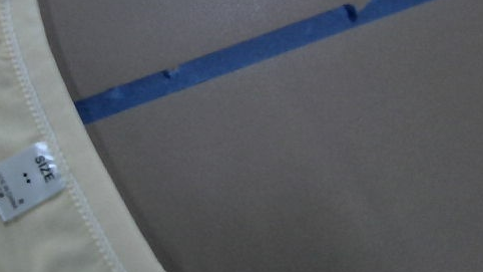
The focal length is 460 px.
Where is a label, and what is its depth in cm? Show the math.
Location: (25, 179)
Opposite edges: (11, 157), (36, 206)
Apparent size = √((36 - 11)² + (206 - 157)²) = 55 px
Physical size ≈ 2.1 cm
Distance = focal length · physical size / apparent size = 460 · 2.1 / 55 = 17.6 cm
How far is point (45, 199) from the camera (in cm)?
17.0
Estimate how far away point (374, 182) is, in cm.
16.7
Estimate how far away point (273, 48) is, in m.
0.179
